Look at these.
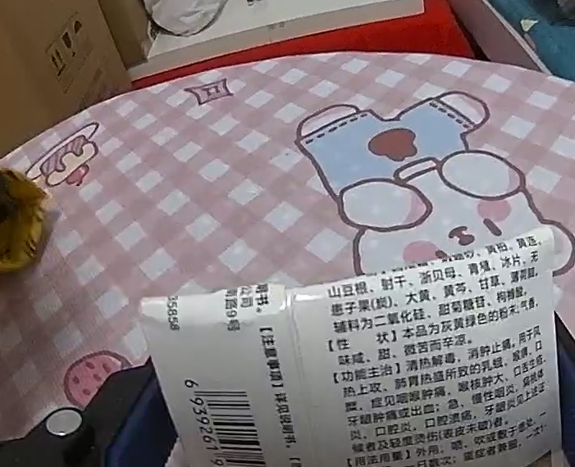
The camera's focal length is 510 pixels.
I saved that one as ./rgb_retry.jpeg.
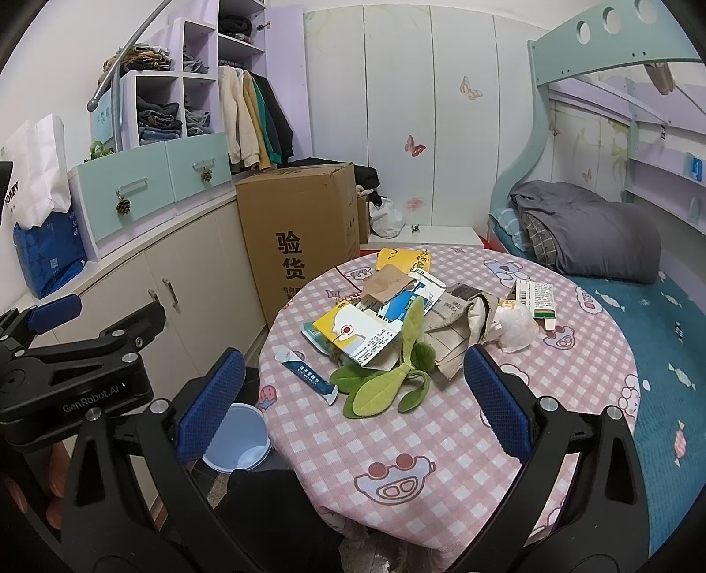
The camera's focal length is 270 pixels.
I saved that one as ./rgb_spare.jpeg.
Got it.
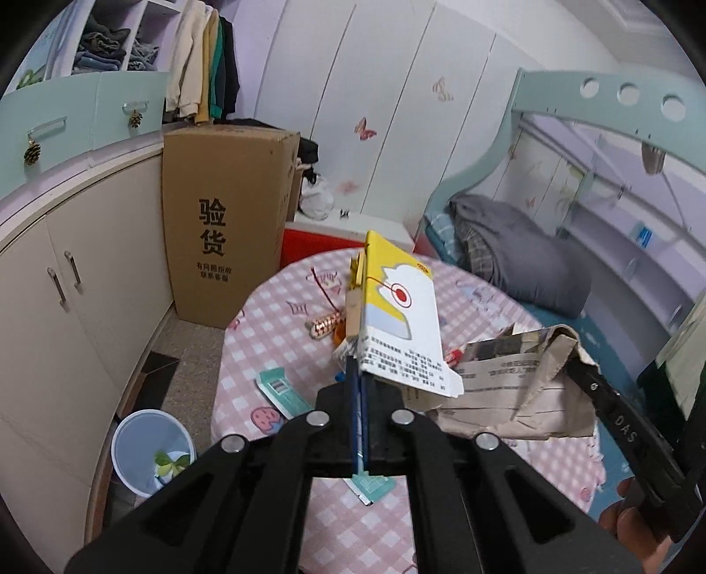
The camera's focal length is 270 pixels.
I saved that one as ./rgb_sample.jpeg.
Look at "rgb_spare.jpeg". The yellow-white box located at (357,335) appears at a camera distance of 0.291 metres.
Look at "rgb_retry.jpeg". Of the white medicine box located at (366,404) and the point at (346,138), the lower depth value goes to the white medicine box located at (366,404).
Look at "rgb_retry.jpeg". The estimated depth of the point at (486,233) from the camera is 0.168 metres.
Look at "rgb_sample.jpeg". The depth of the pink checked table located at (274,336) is 0.285 metres.
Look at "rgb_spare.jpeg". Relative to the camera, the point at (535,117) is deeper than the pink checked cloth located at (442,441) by 0.973 metres.
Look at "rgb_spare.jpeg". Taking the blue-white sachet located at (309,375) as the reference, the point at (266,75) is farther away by 1.005 metres.
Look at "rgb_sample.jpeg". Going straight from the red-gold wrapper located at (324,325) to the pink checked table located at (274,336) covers 0.058 metres.
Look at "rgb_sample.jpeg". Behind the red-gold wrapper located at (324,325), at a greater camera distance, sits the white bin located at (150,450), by 0.249 metres.
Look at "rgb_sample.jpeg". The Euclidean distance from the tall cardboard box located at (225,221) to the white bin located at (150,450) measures 0.809 metres.
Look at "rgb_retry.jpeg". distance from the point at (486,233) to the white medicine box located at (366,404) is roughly 0.105 metres
